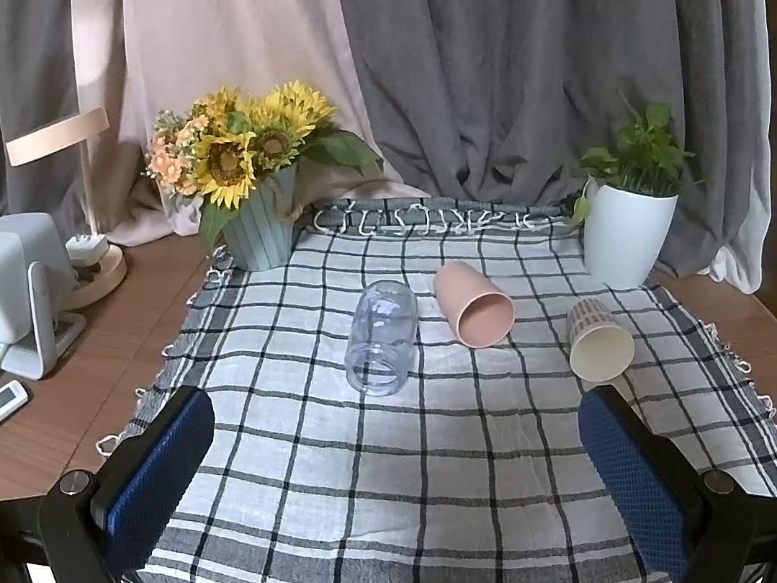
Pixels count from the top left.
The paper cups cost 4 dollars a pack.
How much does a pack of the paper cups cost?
A pack costs 4 dollars.
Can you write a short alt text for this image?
Tipped-over cups and a clear container on a checked cloth, with potted plants and curtains behind.
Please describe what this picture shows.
A robot gripper reaches over a table with a checked cloth, where a clear container and two cups lie on their sides in front of two potted plants and some curtains.
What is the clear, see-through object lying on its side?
It looks like an empty clear jar or bottle.
I'd like the distance from the camera to the wooden table located at column 114, row 352. I need it in cm. Return JSON.
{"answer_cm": 49.7}
open gripper how much for the pink cup located at column 474, row 305? I need it in cm. Return JSON.
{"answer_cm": 6.8}
